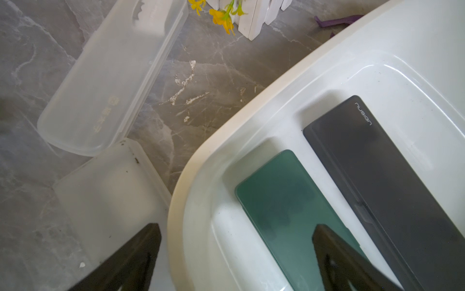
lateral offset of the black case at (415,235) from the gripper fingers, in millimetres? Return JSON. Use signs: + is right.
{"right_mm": 176}

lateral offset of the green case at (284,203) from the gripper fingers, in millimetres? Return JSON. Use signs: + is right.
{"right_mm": 48}

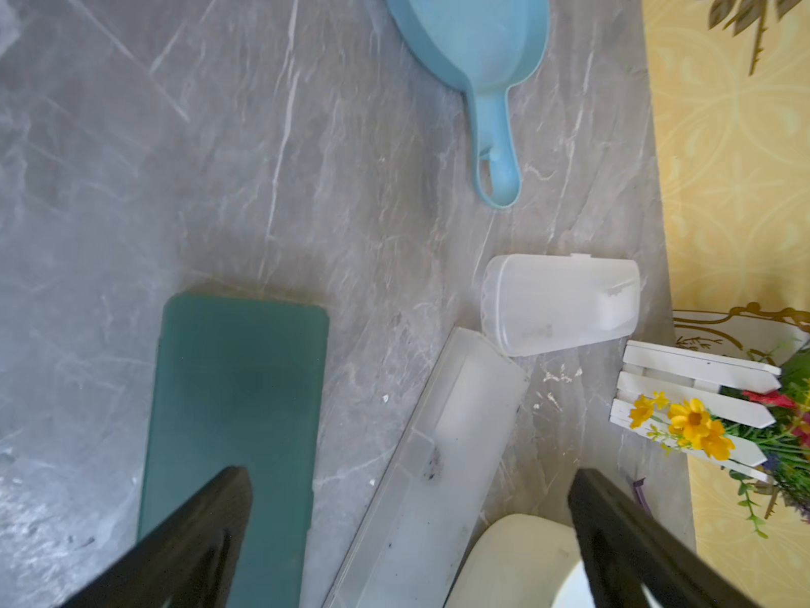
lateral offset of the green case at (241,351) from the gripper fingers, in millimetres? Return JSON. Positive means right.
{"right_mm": -72}

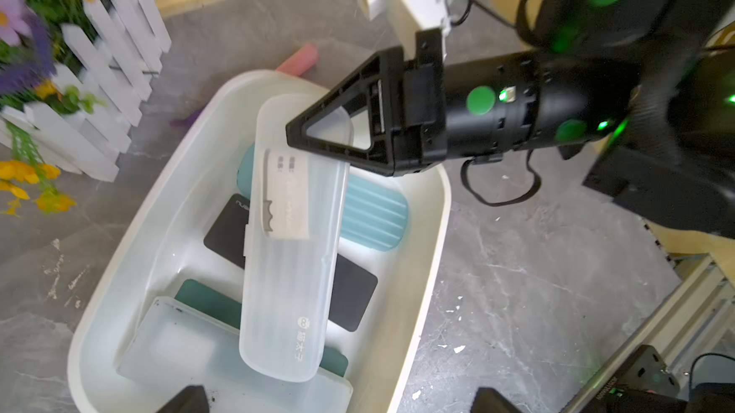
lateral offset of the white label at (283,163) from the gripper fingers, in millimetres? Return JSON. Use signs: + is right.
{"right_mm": -38}

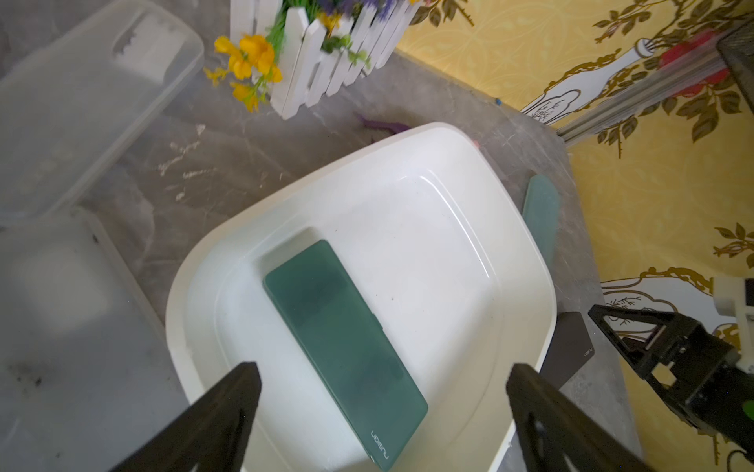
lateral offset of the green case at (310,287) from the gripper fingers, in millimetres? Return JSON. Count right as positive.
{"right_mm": -64}

